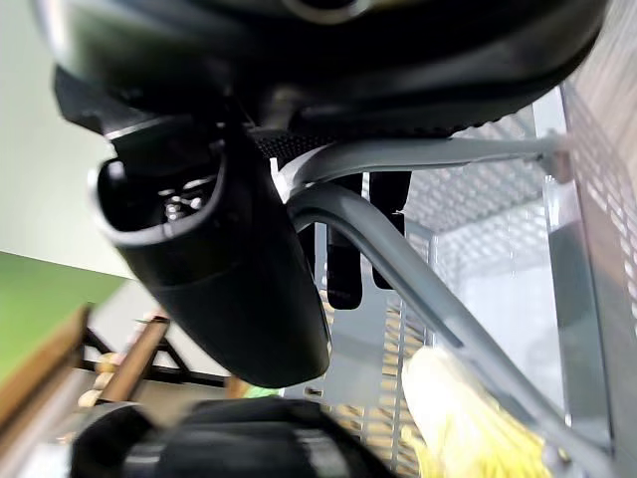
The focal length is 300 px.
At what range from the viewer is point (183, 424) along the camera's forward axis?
8.7 centimetres

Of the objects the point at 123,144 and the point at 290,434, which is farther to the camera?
the point at 290,434

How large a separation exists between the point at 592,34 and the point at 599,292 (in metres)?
0.129

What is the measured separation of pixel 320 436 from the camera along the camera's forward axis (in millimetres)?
88

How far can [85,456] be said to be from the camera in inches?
3.16

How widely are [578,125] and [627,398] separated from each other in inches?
6.25

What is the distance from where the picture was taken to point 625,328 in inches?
5.57

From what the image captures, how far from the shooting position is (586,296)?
0.131 m

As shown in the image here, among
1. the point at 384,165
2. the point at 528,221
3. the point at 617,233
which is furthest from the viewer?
the point at 528,221

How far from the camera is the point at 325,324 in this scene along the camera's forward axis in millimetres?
92

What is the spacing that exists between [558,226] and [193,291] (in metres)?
0.172

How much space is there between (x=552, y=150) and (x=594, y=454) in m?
0.144

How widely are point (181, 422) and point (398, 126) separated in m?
0.099

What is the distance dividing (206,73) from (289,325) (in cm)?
5.5

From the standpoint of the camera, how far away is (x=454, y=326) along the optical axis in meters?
0.093

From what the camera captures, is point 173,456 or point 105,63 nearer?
point 105,63

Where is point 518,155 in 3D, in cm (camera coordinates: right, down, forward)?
(9.9, -4.6, 14.8)

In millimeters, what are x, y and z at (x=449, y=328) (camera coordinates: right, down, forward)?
(41, 25, 94)

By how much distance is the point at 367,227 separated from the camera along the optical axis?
88mm

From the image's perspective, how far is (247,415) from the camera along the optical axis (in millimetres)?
91

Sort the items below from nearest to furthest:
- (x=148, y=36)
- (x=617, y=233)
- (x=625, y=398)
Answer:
(x=148, y=36), (x=625, y=398), (x=617, y=233)

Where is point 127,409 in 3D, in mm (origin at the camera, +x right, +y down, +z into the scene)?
(-61, 52, 97)

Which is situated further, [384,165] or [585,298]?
[585,298]
